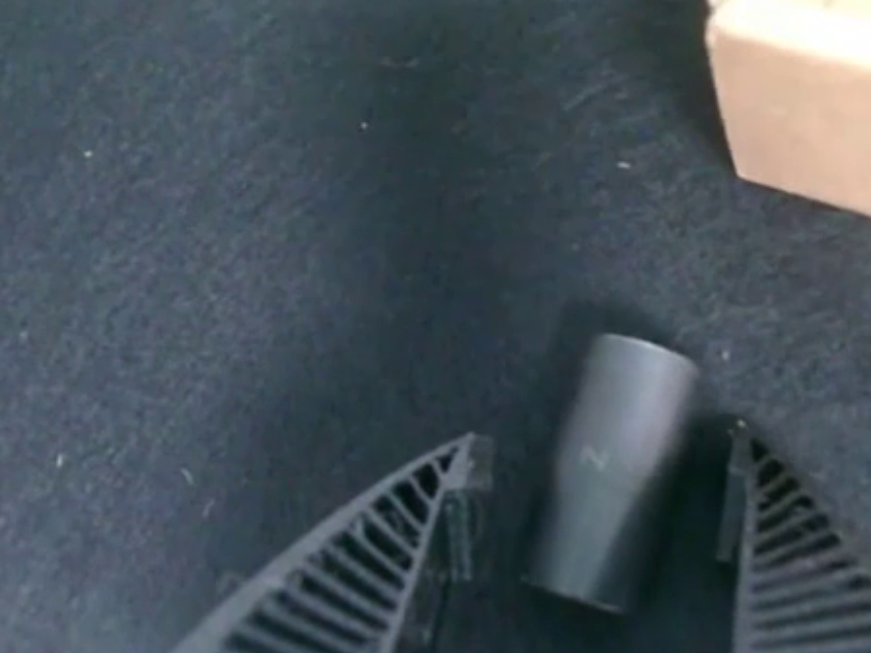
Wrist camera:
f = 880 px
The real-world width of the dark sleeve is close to 17 mm.
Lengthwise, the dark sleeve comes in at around 42 mm.
